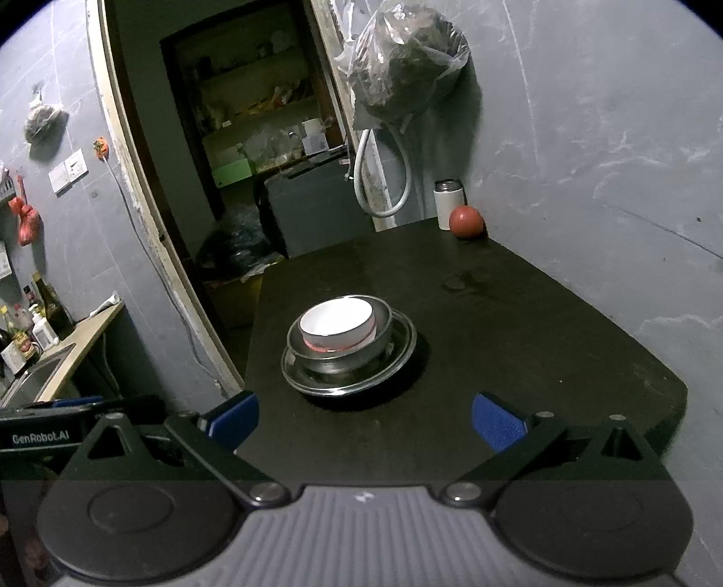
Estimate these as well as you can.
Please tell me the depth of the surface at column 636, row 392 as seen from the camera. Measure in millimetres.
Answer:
Approximately 261 mm.
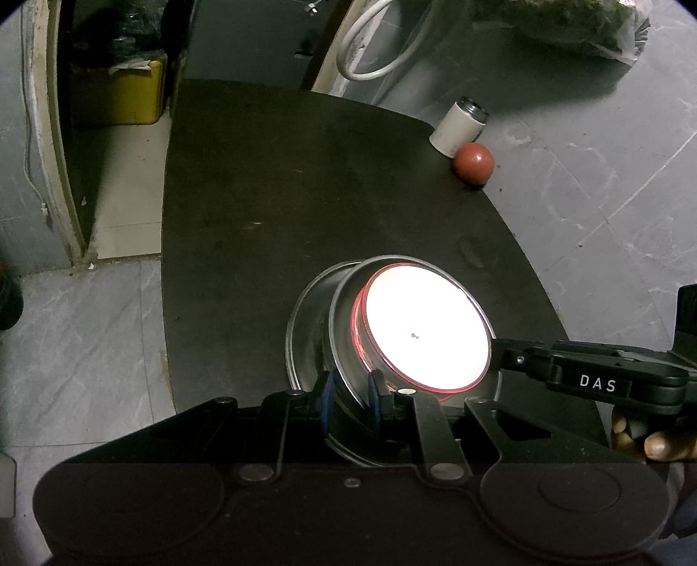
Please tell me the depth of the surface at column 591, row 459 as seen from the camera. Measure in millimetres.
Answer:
Approximately 53 mm.
